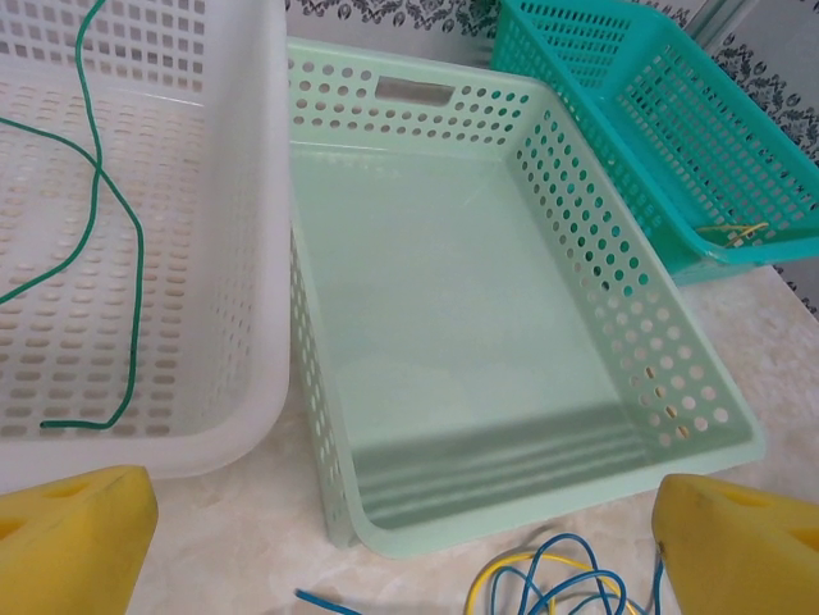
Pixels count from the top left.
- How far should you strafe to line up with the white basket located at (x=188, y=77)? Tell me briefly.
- Should be 16.4 centimetres to the left.
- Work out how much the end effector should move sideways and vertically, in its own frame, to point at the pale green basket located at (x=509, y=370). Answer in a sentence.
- Shift 7.5 centimetres to the right and 12.3 centimetres down.
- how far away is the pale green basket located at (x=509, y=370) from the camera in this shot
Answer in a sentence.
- I'd say 35.9 centimetres.
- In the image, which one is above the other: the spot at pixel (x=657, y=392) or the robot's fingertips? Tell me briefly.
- In the image, the spot at pixel (x=657, y=392) is above the robot's fingertips.
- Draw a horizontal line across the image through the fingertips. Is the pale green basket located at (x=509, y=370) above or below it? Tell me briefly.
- In the image, the pale green basket located at (x=509, y=370) is above the fingertips.
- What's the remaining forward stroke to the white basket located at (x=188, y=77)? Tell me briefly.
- 34.6 centimetres ahead.
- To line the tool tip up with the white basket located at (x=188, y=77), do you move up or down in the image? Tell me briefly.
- In the picture, up.
